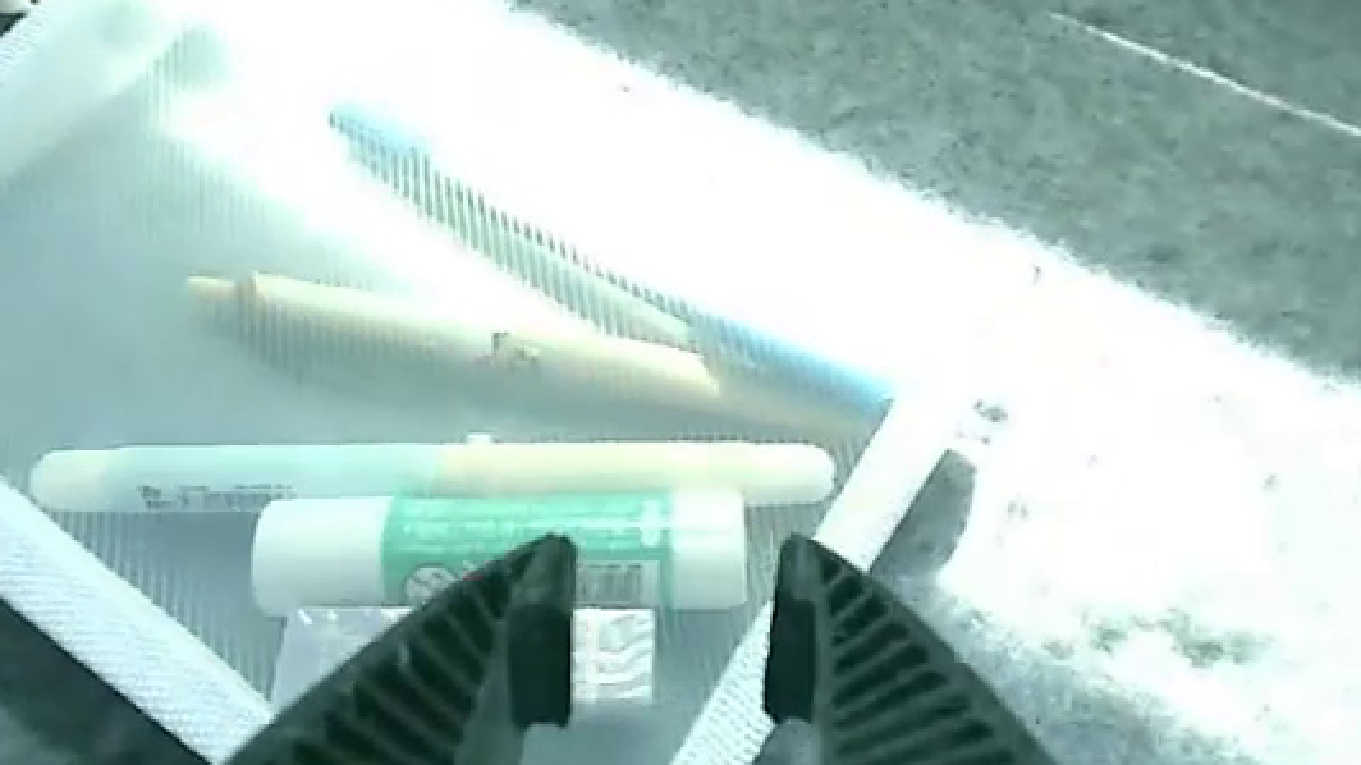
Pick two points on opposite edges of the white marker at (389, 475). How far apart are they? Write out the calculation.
Actual span ~ 14.9 cm
Edge pixels: (31, 481), (834, 469)
Span in the image = sqrt((834 - 31)**2 + (481 - 469)**2) = 803 px
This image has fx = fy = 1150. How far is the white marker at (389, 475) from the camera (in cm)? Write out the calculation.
Distance from the camera = focal length * actual span / span in the image = 1150 * 14.9 / 803 = 21.3 cm
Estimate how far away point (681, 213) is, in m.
0.248
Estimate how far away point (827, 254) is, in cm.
24.2
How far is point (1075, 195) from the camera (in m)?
0.249
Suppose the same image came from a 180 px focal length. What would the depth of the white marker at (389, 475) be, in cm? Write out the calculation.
Distance from the camera = focal length * actual span / span in the image = 180 * 14.9 / 803 = 3.3 cm
